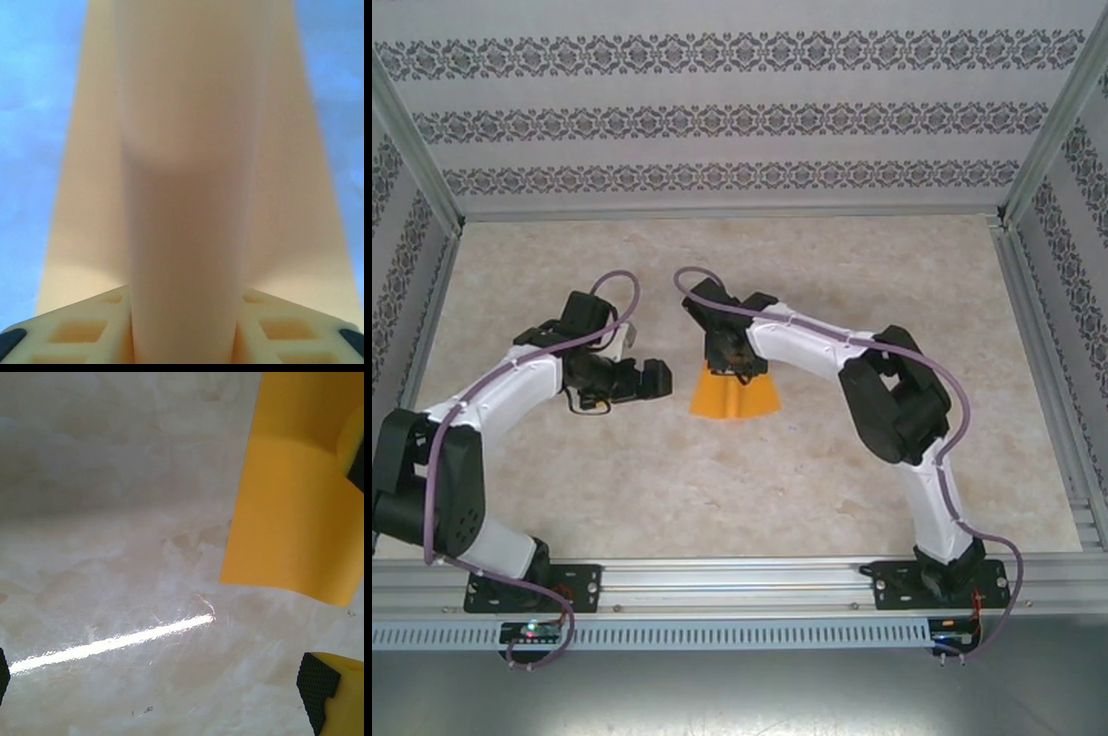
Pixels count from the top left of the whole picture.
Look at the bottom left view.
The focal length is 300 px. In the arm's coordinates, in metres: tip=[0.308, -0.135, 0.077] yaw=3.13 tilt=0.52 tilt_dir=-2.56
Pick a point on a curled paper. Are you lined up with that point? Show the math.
Curled paper: at (296, 516)
Going straight down, the gripper lands at: (98, 603)
Offset right in the image ~ 0.131 m
Offset up in the image ~ 0.043 m
Image right, in the arm's axes = (cos(yaw), sin(yaw)) = (cos(3.13), sin(3.13)) = (-1.000, 0.012)
Image up, in the arm's axes = (-sin(yaw), cos(yaw)) = (-0.012, -1.000)
Move = offset right * image right + offset up * image up = 0.131 * (-1.000, 0.012) + 0.043 * (-0.012, -1.000) = (-0.132, -0.041) m
Target = tip + move = (0.308, -0.135) + (-0.132, -0.041) = (0.176, -0.176) m
Length of the move = sqrt((-0.132)**2 + (-0.041)**2) = 0.138 m
Lined up (within 0.02 m)? 0.138 >= 0.02, so no
